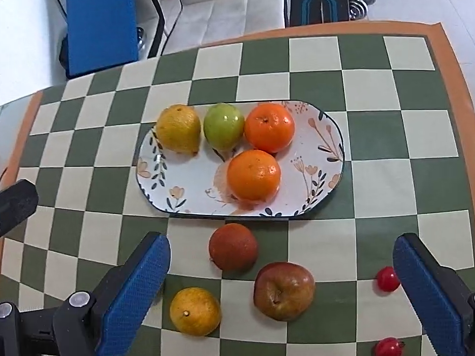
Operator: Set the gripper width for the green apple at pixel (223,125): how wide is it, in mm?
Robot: approx. 51 millimeters
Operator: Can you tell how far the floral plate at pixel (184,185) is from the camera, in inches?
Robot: approx. 15.5 inches
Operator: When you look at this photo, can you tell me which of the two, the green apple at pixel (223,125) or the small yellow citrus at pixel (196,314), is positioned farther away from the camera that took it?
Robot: the green apple
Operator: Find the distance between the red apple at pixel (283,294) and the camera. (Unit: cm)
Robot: approx. 28.1 centimeters
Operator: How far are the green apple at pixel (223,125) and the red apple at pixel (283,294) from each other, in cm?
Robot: approx. 21.1 centimeters
